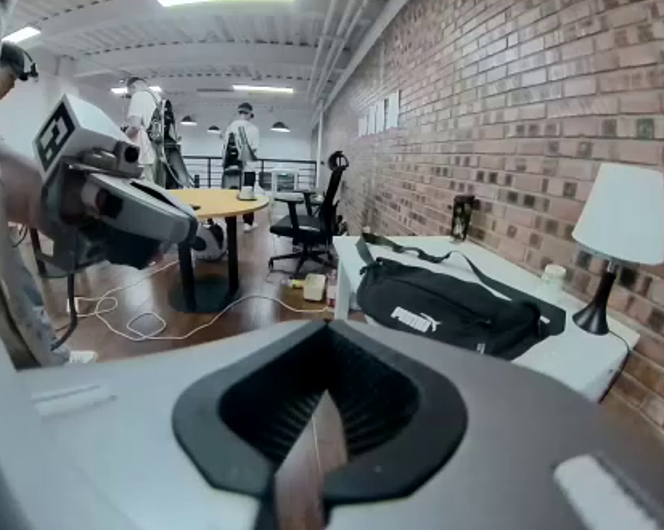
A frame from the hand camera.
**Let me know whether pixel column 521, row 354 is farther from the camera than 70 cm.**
No

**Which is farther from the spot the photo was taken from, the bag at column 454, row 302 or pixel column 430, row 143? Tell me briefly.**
Pixel column 430, row 143 sits farther back.

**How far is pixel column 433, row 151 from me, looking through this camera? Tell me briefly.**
It's 119.5 cm away.

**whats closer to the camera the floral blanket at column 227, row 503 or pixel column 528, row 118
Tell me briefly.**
There isn't a floral blanket in this view.

